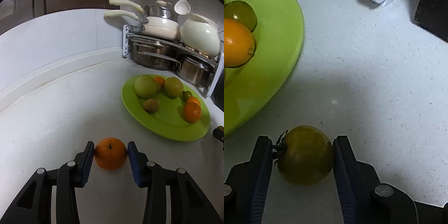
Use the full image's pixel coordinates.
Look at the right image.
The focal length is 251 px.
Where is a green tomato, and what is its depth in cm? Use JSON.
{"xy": [305, 154], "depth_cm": 10.6}
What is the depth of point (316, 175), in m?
0.107
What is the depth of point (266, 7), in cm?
20.5
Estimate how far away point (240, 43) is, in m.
0.156
